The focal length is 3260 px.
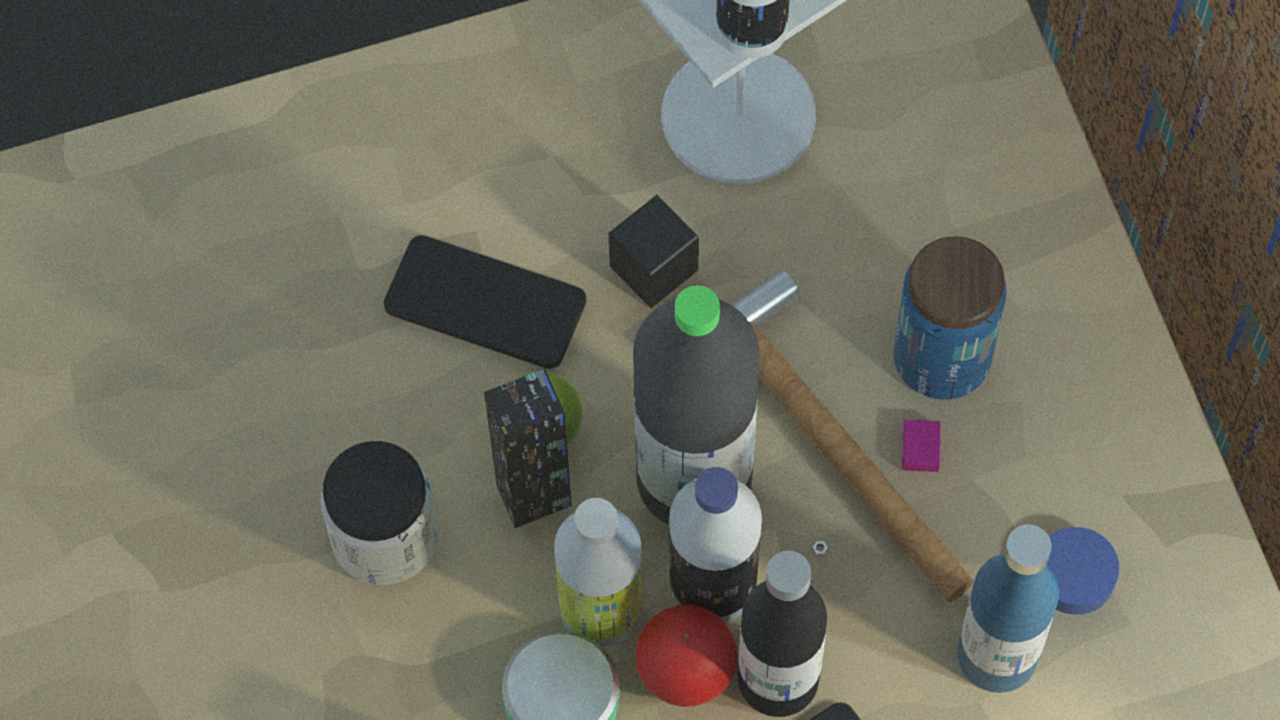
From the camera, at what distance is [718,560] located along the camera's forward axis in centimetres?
229.7

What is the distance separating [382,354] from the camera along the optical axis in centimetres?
251.3

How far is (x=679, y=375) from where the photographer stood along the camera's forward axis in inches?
87.48

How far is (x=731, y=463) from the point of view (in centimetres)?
234.9

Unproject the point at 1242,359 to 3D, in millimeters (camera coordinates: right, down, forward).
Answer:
(500, 0, 2704)

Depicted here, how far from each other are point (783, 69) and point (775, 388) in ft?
0.926

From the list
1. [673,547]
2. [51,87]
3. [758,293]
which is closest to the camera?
[673,547]

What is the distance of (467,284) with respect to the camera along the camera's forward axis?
8.290 ft

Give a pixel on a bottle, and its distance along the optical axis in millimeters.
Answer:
(599, 573), 2288 millimeters

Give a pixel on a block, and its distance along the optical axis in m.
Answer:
(921,445), 2.462 m

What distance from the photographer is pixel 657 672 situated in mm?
2348

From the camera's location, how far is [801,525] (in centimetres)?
245.3

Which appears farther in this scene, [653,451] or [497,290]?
[497,290]

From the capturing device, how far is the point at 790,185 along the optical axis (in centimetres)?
256.8

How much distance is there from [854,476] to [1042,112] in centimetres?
35.7

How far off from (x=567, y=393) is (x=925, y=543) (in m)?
0.289

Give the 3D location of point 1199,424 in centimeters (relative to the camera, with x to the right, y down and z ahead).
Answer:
(42.6, 4.9, 248.3)

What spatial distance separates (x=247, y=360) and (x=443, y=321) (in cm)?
15.4
